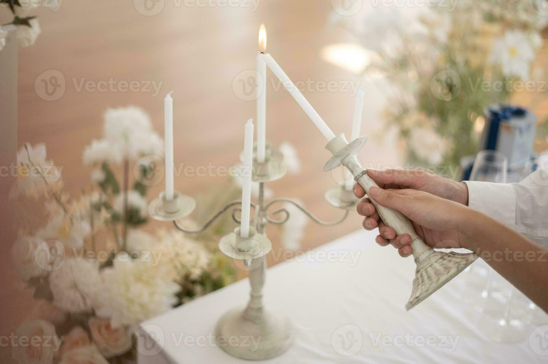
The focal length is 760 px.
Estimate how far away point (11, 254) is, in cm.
106.7
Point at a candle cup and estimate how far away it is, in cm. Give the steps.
Position in the image: (171, 207)
Edge pixels: (148, 211), (195, 203)
Size in the image = √((195 - 148)² + (211 - 203)²) = 48 px
Physical size ≈ 6.2 cm
Distance = focal length · physical size / size in the image = 760 · 6.2 / 48 = 98.2 cm
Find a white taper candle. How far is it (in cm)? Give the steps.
Position in the image: (246, 179)
Edge pixels: (244, 237), (250, 119)
Size in the image = √((250 - 244)² + (237 - 119)²) = 118 px
Physical size ≈ 14.0 cm
Distance = focal length · physical size / size in the image = 760 · 14.0 / 118 = 90.2 cm
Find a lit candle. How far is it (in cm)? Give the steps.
Position in the image: (261, 97)
Edge pixels: (261, 162), (262, 24)
Size in the image = √((262 - 261)² + (162 - 24)²) = 138 px
Physical size ≈ 17.5 cm
Distance = focal length · physical size / size in the image = 760 · 17.5 / 138 = 96.4 cm
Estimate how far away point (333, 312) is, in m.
1.109
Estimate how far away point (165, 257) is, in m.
1.144
